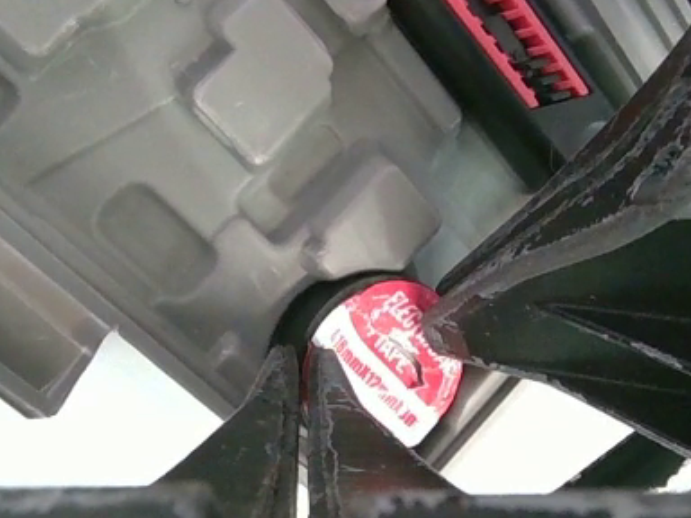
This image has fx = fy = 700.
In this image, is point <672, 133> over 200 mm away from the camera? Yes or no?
No
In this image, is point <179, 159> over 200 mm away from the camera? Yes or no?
No
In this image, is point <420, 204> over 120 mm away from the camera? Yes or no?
Yes
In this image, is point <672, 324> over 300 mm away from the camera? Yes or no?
No
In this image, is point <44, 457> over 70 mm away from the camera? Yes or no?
Yes
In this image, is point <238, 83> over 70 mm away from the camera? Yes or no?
Yes
